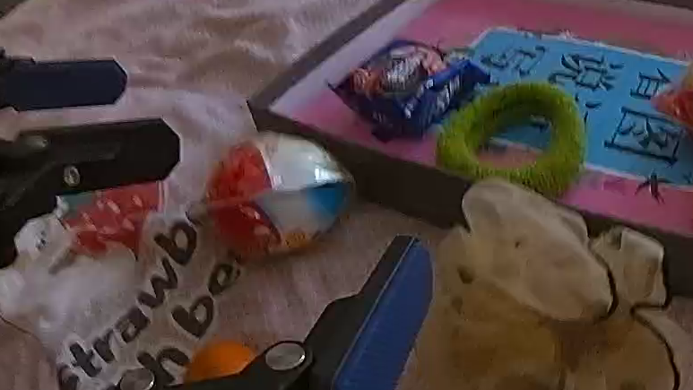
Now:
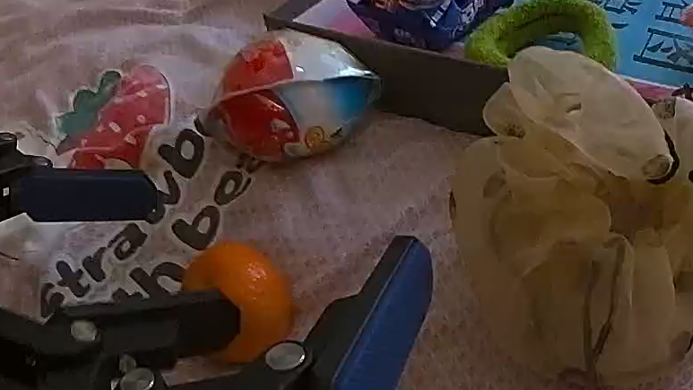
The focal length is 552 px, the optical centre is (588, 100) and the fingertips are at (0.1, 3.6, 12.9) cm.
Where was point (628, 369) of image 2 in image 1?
out of view
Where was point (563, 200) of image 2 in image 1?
[511, 334]
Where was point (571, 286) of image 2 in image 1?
out of view
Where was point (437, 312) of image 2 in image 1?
out of view
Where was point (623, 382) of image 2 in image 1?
out of view
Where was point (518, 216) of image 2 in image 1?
[471, 348]
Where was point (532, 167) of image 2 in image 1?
[482, 307]
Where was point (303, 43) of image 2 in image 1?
[280, 148]
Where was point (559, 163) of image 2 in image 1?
[507, 305]
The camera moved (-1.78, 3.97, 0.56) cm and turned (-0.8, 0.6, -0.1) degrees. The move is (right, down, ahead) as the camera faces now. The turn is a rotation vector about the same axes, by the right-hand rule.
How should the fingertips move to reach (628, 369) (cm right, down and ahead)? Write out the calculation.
In image 1: out of view, so can't triangulate
Depth by eye ≈ 13.3 cm
Right of the camera ≈ 1.0 cm
Down from the camera ≈ 7.1 cm
From the fingertips = (right, down, depth) − fingertips = (1.0, 7.1, 13.3) − (0.1, 3.6, 12.9) = (0.9, 3.5, 0.4) cm
Between the fingers? no
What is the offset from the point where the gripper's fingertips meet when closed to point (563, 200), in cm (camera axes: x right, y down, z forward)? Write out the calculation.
In image 1: (511, 334)
Lens distortion: too large to triangulate
Depth by eye ≈ 14.0 cm
Right of the camera = (x − centre x) × depth / focal length = (563 − 588) × 14.0 / 552 = -0.6 cm
Down from the camera = (y − centre y) × depth / focal length = (200 − 100) × 14.0 / 552 = 2.5 cm
From the fingertips = (right, down, depth) − fingertips = (-0.6, 2.5, 14.0) − (0.1, 3.6, 12.9) = (-0.7, -1.1, 1.1) cm
Between the fingers? maybe
